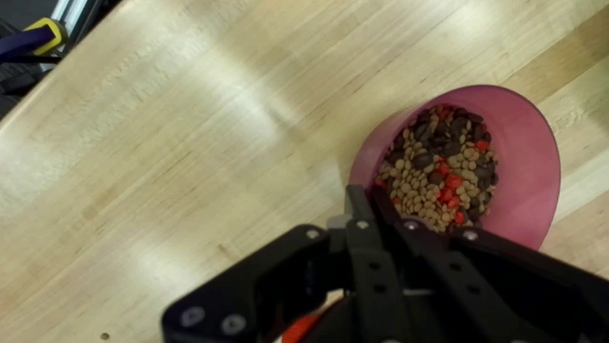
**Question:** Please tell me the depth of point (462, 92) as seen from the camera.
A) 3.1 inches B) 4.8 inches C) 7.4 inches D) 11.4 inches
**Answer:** C

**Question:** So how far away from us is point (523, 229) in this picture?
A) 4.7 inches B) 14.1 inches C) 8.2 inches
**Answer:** C

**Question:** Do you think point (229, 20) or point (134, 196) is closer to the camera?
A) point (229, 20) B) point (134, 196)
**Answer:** A

